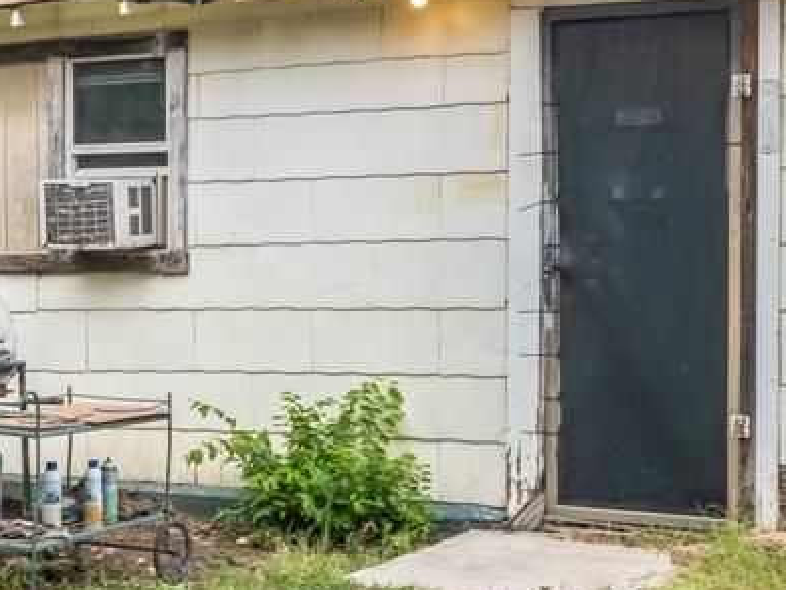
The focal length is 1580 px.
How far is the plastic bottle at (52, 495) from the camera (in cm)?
591.4
